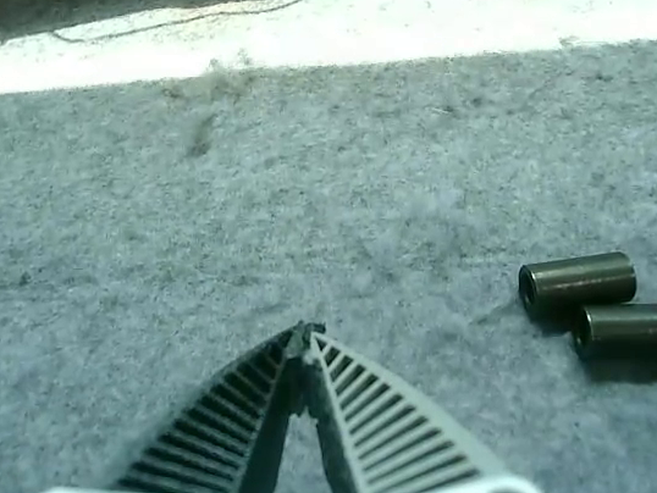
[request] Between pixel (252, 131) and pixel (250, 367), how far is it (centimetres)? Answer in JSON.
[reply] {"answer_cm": 17.6}
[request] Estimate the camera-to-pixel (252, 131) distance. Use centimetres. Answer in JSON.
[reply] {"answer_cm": 26.9}
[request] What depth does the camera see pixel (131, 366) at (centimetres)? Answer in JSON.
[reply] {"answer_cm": 20.6}
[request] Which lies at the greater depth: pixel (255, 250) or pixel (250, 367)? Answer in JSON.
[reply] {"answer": "pixel (255, 250)"}
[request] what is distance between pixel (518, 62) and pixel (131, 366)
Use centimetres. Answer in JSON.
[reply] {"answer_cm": 22.6}
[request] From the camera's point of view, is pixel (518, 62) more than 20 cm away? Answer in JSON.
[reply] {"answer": true}
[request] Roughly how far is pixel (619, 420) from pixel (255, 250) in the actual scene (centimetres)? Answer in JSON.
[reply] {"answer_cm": 14.5}
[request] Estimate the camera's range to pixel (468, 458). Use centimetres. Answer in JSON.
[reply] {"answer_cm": 8.6}
